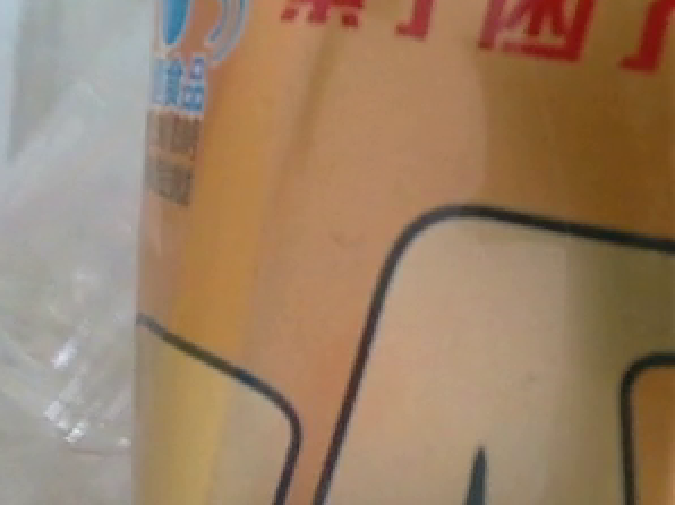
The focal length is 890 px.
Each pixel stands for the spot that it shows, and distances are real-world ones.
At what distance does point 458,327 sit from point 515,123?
0.043ft

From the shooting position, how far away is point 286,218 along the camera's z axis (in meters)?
0.06

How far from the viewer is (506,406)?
54mm

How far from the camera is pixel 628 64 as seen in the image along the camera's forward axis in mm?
52

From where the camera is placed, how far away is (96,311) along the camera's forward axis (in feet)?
0.63

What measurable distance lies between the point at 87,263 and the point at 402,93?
0.496ft

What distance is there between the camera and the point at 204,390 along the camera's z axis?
0.07 meters

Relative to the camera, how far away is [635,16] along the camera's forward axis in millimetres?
52

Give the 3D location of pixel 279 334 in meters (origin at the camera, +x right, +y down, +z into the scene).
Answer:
(-0.004, 0.005, 0.061)

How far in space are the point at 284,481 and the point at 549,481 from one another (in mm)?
18

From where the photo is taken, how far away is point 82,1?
0.676 ft

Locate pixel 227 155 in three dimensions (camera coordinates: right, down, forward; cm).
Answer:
(-0.8, -0.7, 6.4)

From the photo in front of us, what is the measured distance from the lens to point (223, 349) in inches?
2.51

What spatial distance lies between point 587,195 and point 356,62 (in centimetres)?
1.8

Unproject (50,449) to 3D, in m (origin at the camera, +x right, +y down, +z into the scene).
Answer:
(-0.073, 0.051, 0.239)

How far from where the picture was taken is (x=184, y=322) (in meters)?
0.07
